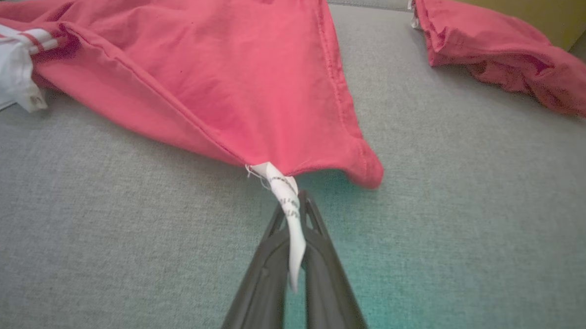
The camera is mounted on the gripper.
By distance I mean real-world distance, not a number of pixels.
**Please compute the straight-line distance between the spot at x=295, y=79 and the spot at x=235, y=85.**
~4.2 cm

**Quick one: depth of the spot at x=501, y=284?**
~11.7 cm

**How far off is the spot at x=235, y=85 from whoever took this picture?**
~16.3 cm

**From where the camera stands, is the spot at x=295, y=79 or the spot at x=172, y=319 closer?**
the spot at x=172, y=319

